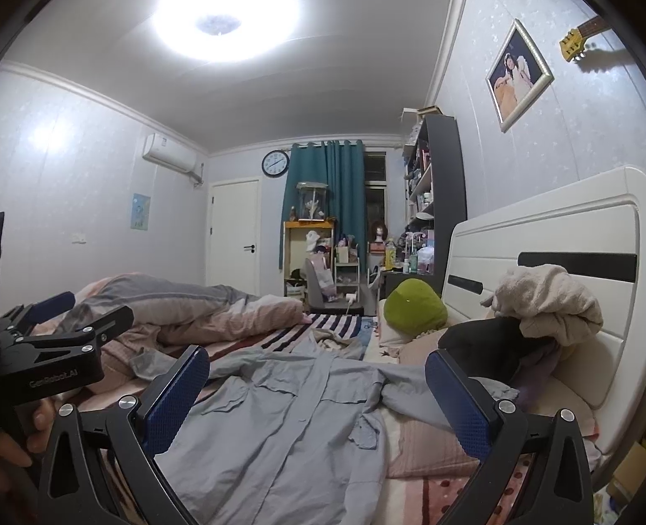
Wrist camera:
The depth of pixel (188, 141) is 304 cm.
Going straight from pixel (239, 272) to pixel (148, 161) covers 205 cm.
In this photo, of pixel (376, 479) and pixel (303, 196), the one closer to the camera is pixel (376, 479).
The camera's distance to pixel (260, 210) is greater than its distance to pixel (142, 206) by 112 cm.
The estimated distance from pixel (142, 206) to pixel (376, 479) is 325 cm.
The camera is separated from pixel (239, 272) by 361 cm.
